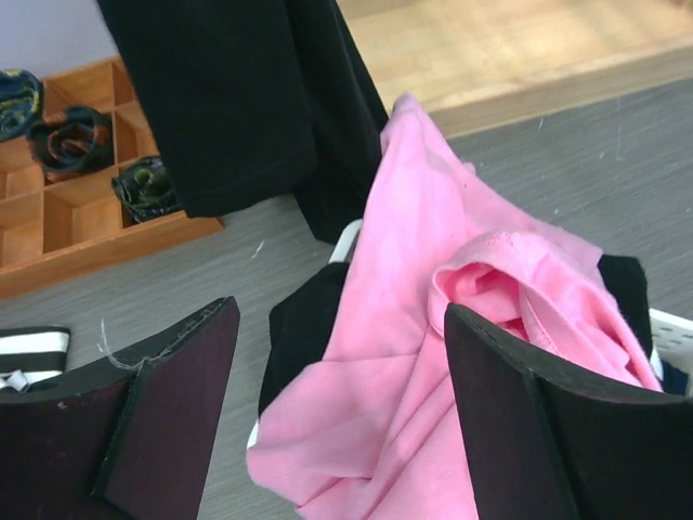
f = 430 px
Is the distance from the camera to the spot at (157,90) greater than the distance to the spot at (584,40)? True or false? False
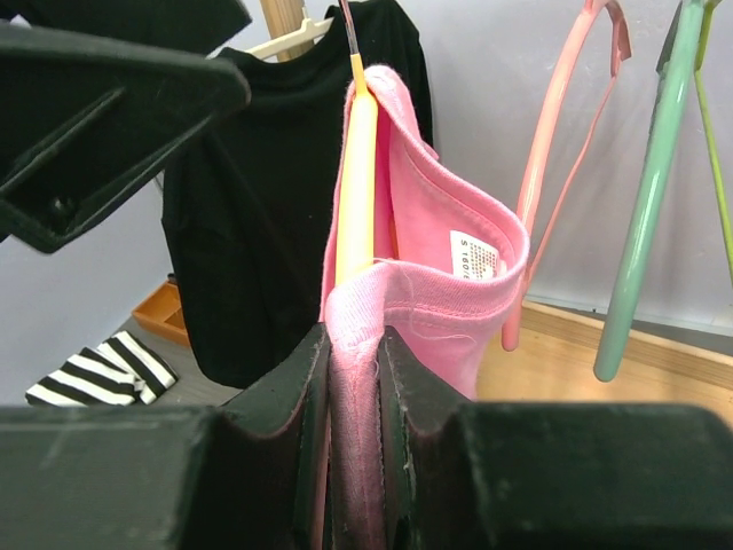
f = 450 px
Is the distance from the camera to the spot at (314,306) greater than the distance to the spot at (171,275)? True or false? False
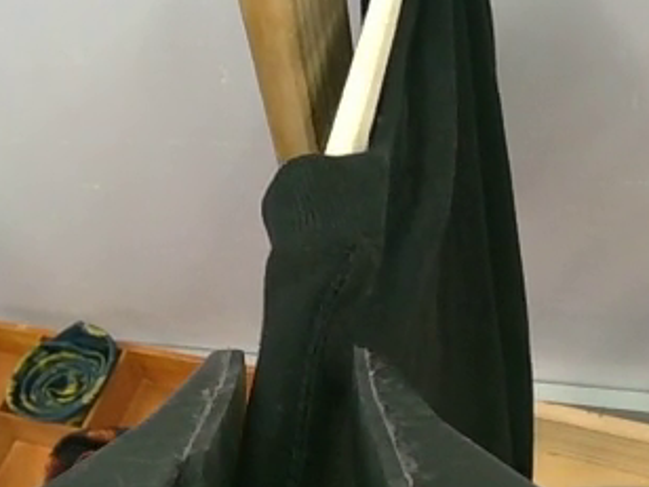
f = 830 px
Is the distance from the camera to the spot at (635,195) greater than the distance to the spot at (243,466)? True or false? True
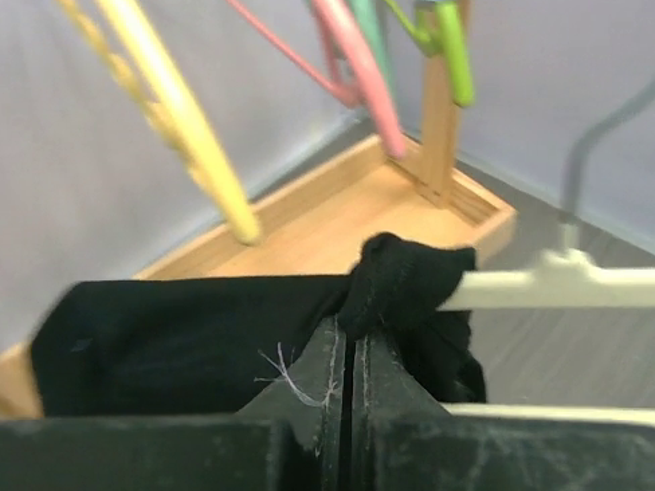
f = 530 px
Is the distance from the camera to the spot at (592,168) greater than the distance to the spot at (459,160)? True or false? False
